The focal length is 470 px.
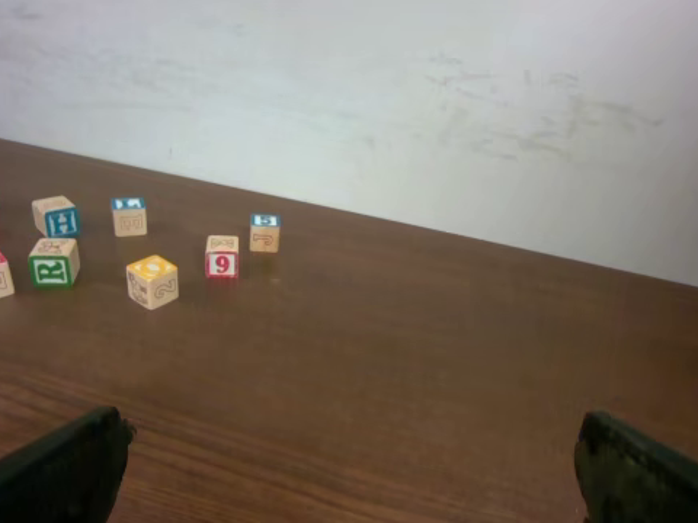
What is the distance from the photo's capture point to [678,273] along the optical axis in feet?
1.976

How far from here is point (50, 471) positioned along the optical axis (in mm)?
72

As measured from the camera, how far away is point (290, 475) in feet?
0.916

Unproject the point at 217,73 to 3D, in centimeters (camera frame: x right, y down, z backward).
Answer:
(-16.4, -23.4, -58.4)

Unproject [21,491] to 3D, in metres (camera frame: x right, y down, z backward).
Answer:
(-0.046, 0.032, -0.066)

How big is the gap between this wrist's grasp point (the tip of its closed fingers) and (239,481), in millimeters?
209

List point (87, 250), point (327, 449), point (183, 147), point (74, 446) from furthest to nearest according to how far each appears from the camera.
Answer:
1. point (183, 147)
2. point (87, 250)
3. point (327, 449)
4. point (74, 446)

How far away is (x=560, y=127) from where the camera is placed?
21.42 inches

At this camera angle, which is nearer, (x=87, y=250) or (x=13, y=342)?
(x=13, y=342)

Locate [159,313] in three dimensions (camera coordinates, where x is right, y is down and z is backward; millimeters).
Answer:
(-158, 43, -391)

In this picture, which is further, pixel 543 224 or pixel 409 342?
pixel 543 224

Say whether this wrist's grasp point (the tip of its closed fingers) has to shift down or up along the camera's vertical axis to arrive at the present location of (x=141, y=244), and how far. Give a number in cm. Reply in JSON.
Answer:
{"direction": "up", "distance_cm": 5.2}

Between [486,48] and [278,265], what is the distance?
33.0 cm

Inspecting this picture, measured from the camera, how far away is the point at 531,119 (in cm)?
54.6

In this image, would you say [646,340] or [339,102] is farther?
[339,102]

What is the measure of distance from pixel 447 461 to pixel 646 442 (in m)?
0.251

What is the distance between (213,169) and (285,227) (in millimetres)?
159

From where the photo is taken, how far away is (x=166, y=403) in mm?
311

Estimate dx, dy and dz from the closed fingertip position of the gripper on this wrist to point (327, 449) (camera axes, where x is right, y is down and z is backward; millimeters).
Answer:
(-13, 85, -205)

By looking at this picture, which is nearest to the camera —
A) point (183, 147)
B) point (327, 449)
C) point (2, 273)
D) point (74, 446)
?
point (74, 446)

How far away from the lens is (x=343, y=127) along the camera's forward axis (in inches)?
23.15

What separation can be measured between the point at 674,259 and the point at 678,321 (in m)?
0.116

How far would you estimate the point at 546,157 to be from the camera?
0.562 m

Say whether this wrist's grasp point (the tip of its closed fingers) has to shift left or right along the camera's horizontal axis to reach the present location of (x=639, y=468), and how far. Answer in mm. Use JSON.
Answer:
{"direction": "right", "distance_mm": 47}

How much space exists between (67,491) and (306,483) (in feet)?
0.728

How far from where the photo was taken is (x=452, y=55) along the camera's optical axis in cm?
53.0

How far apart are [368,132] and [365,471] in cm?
41.3
